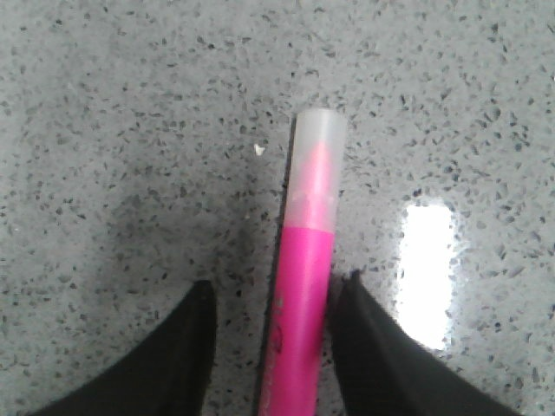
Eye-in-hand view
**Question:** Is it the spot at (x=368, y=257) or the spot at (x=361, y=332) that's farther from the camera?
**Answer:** The spot at (x=368, y=257).

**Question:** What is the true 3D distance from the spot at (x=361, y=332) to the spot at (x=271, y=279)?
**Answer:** About 4.8 cm.

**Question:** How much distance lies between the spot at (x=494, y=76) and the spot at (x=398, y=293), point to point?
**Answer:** About 7.4 cm.

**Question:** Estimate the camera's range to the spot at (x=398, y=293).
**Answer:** About 13.0 cm.

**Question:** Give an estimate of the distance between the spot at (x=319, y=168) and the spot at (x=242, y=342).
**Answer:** About 5.9 cm.

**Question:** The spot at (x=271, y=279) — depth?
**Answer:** About 13.4 cm.

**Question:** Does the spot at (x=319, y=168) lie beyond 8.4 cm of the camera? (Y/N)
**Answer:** Y.

